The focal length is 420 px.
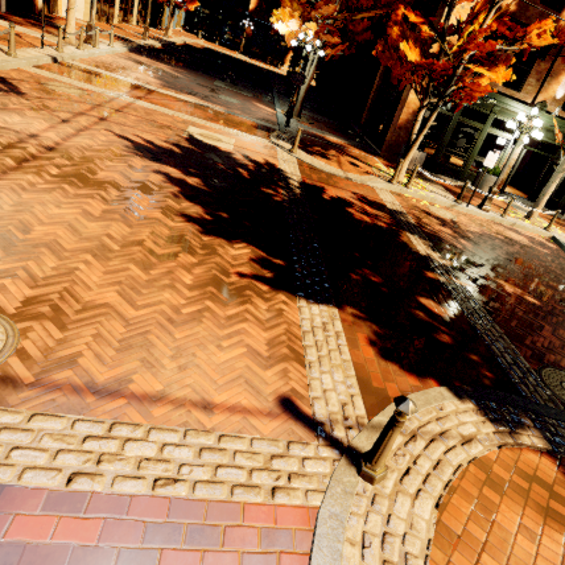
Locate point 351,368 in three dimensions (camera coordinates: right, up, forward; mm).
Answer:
(852, -1028, 4995)

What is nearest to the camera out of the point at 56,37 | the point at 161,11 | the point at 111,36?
the point at 56,37

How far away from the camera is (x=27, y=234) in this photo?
18.5 feet

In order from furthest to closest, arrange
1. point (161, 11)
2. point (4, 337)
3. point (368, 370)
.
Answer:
point (161, 11), point (368, 370), point (4, 337)

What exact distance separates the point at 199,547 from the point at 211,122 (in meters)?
13.4

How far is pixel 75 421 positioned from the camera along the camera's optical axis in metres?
3.54

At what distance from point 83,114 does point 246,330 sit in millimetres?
8473

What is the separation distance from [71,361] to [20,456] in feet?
3.29

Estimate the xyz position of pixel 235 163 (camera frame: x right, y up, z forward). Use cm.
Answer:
(-114, 308, 1099)

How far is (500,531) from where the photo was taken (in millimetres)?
3573

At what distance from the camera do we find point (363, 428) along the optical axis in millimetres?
4165

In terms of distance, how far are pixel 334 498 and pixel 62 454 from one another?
2072 mm

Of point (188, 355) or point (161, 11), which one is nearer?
point (188, 355)

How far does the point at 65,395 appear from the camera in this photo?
12.3ft

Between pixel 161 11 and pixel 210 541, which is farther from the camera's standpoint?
pixel 161 11

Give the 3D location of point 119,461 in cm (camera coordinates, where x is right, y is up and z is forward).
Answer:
(-119, -133, 334)

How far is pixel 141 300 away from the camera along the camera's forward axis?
16.7 feet

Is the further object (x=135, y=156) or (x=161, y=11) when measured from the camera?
(x=161, y=11)

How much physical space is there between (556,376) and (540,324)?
189 cm

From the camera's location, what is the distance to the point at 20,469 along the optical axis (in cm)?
313

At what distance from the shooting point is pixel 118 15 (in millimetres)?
32125

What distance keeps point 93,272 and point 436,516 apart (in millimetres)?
4494

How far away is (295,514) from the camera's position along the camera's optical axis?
10.8 feet
